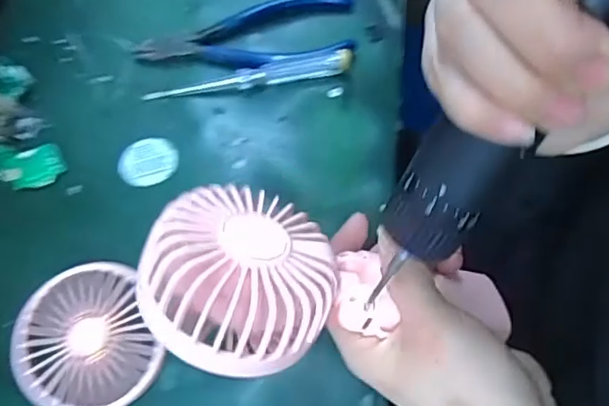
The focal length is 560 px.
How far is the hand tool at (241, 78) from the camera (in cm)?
38.0
